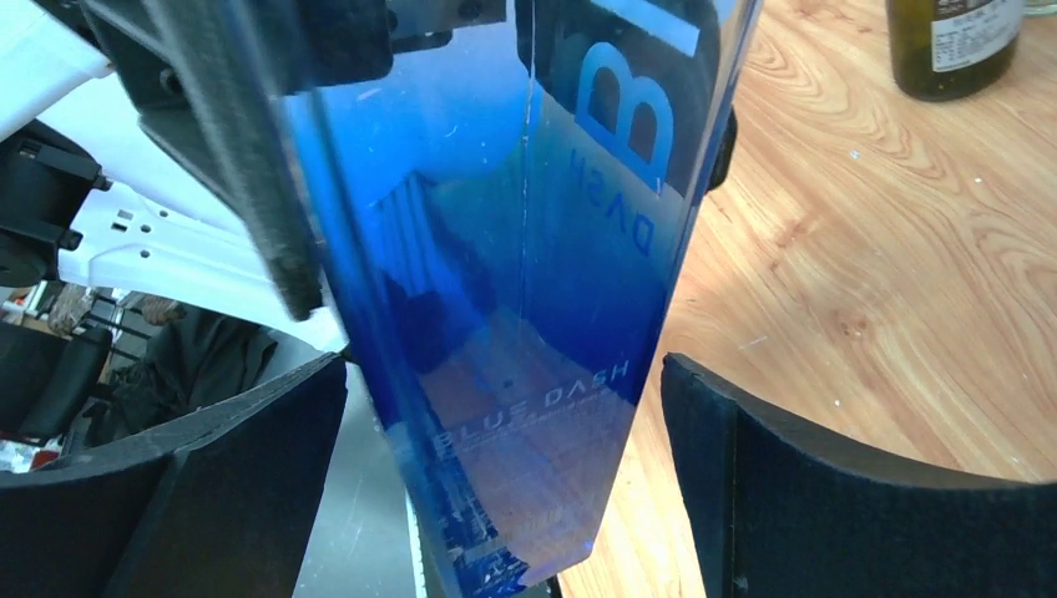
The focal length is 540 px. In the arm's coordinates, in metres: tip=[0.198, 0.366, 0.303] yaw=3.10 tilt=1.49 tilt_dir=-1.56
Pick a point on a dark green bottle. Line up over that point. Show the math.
Dark green bottle: pixel (952, 36)
Where the gripper would land: (739, 537)
Error right in the image ≈ 0.217 m
Error up in the image ≈ 0.274 m
Image right, in the arm's axes = (cos(yaw), sin(yaw)) = (cos(3.10), sin(3.10)) = (-0.999, 0.042)
Image up, in the arm's axes = (-sin(yaw), cos(yaw)) = (-0.042, -0.999)
Move = error right × image right + error up × image up = 0.217 × (-0.999, 0.042) + 0.274 × (-0.042, -0.999) = (-0.228, -0.265) m
New position = tip + move = (0.198, 0.366) + (-0.228, -0.265) = (-0.030, 0.101) m
Length of the move = √((-0.228)² + (-0.265)²) = 0.350 m
Lined up before the move (within 0.02 m)? 0.350 ≥ 0.02, so no
